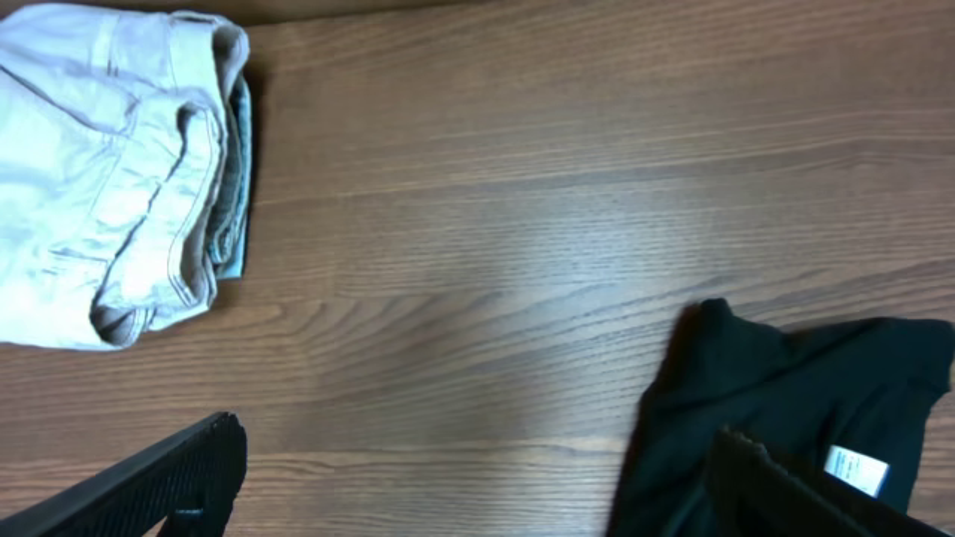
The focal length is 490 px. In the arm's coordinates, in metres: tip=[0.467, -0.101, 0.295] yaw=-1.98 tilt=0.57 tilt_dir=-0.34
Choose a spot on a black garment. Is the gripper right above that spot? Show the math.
Black garment: at (840, 385)
Going straight down, the gripper lands at: (495, 354)
Error right in the picture ≈ 0.257 m
Error up in the picture ≈ -0.020 m
Picture right, in the arm's axes = (cos(yaw), sin(yaw)) = (cos(-1.98), sin(-1.98)) = (-0.398, -0.917)
Picture up, in the arm's axes = (-sin(yaw), cos(yaw)) = (0.917, -0.398)
Move = error right · picture right + error up · picture up = 0.257 · (-0.398, -0.917) + (-0.020) · (0.917, -0.398) = (-0.121, -0.228) m
Goal = tip + move = (0.467, -0.101) + (-0.121, -0.228) = (0.346, -0.329) m
Length of the move = √((-0.121)² + (-0.228)²) = 0.258 m
Lined up (within 0.02 m)? 0.258 ≥ 0.02, so no
